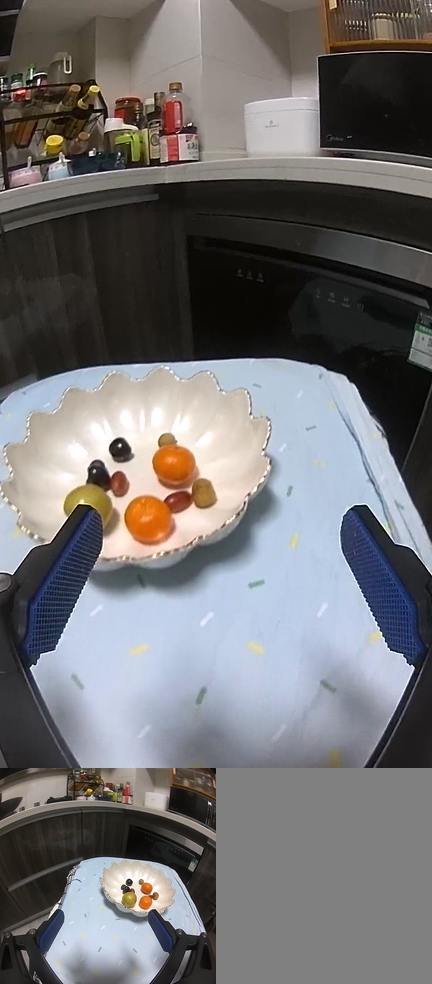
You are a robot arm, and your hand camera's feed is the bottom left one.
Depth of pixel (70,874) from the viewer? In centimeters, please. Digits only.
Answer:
44.9
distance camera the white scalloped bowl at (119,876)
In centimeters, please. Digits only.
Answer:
43.4
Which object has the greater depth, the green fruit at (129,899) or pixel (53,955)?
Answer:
green fruit at (129,899)
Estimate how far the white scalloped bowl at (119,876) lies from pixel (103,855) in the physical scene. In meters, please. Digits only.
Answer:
0.423
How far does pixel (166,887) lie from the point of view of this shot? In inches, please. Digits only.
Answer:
14.3
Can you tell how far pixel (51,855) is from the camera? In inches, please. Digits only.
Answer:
21.2
